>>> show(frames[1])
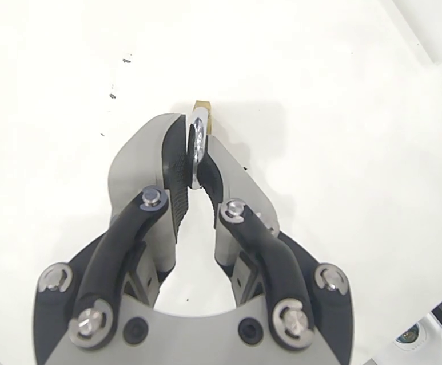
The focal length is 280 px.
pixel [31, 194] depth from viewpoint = 17.6 centimeters
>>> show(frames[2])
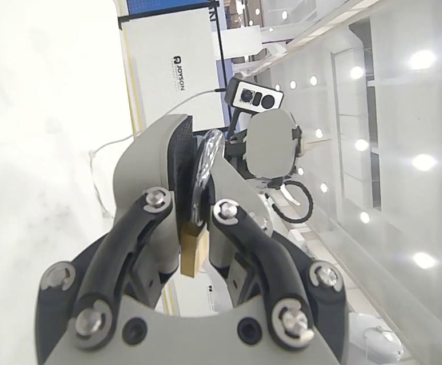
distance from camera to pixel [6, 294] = 26.0 centimeters
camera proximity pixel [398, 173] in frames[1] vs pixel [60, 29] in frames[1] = pixel [60, 29] in frames[1]
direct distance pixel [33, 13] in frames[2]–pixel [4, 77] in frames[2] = 11.8 centimeters
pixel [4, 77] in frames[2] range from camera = 25.6 centimeters
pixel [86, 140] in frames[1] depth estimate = 16.8 centimeters
